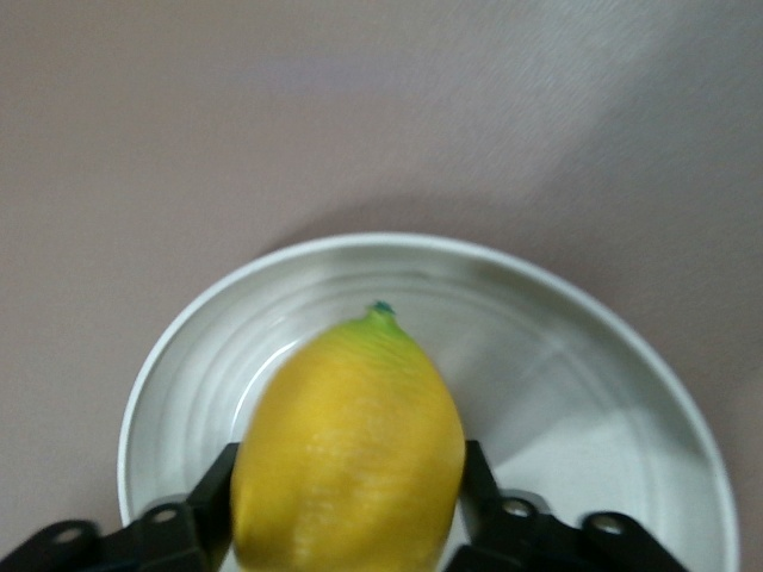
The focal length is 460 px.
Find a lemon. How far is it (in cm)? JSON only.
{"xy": [346, 483], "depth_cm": 10.5}
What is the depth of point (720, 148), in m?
0.133
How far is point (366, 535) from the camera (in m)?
0.103
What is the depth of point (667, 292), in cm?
14.4
